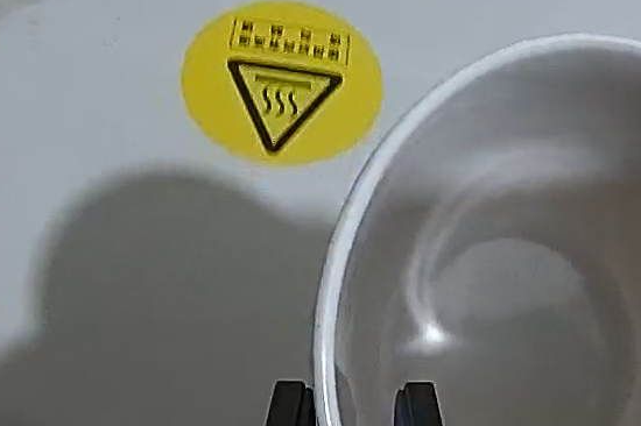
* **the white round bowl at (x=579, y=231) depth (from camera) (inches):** 6.4
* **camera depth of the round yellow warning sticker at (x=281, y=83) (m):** 0.342
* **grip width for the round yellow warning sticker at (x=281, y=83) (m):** 0.098
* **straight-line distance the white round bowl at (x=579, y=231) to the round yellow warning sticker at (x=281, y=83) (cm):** 21.2
